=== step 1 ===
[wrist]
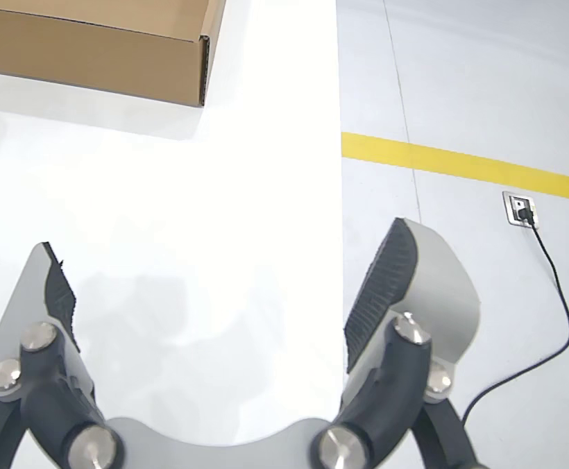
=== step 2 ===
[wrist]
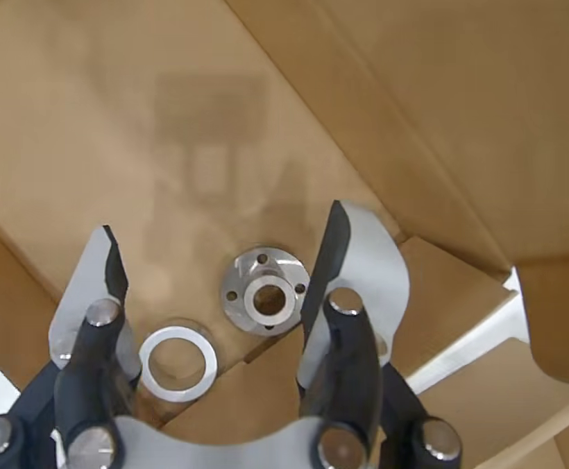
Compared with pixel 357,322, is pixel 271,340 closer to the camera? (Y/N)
N
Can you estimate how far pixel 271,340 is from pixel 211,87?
The direct distance between pixel 211,87 and pixel 271,340 works out to 173 millimetres.
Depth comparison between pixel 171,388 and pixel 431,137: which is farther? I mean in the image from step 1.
Of pixel 171,388 and pixel 431,137, the more distant from the viewpoint is pixel 431,137.
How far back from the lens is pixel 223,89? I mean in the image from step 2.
In camera coordinates, pixel 223,89 has a depth of 202 millimetres.
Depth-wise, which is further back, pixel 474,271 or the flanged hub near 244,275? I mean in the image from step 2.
Of the two, pixel 474,271 and the flanged hub near 244,275, the farther is the flanged hub near 244,275.
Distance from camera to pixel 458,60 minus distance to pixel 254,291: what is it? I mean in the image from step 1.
The depth of pixel 458,60 exceeds that of pixel 254,291 by 1106 millimetres.
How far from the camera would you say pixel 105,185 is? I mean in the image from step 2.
Seen from the camera, pixel 105,185 lies at a depth of 199 millimetres.
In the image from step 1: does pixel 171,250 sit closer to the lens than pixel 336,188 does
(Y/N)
Y
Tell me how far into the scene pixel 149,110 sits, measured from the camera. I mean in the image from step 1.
The depth of pixel 149,110 is 250 millimetres.
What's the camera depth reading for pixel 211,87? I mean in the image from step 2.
From where the picture was taken, pixel 211,87 is about 201 millimetres away.
